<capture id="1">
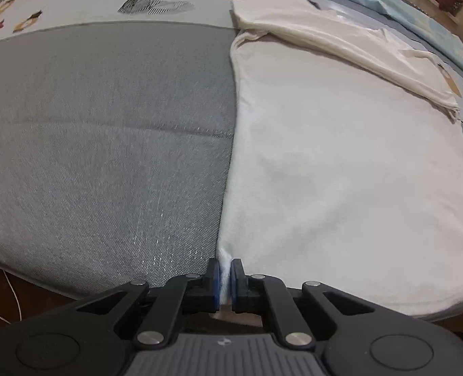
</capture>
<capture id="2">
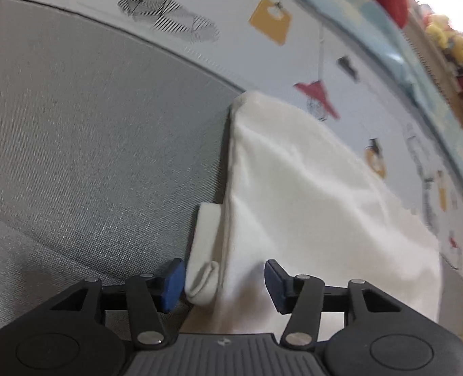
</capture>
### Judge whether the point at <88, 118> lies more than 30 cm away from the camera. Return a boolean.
False

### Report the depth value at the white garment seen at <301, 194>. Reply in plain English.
Depth: 19.1 cm.

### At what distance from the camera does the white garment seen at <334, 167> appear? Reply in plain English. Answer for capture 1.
Close to 22.4 cm.

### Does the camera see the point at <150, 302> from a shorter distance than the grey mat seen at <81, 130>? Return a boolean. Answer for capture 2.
True

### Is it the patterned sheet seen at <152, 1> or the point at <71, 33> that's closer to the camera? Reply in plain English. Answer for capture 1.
The point at <71, 33> is nearer the lens.

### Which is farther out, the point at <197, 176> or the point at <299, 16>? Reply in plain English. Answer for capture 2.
Farther: the point at <299, 16>

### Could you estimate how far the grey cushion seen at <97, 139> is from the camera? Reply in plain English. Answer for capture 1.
Depth: 20.1 cm.

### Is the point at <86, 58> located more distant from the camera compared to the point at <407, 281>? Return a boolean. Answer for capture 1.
True

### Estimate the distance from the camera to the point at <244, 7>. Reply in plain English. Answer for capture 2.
Somewhere near 28.9 cm.

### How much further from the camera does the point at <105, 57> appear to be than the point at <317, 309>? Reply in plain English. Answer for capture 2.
About 10.4 cm further away.

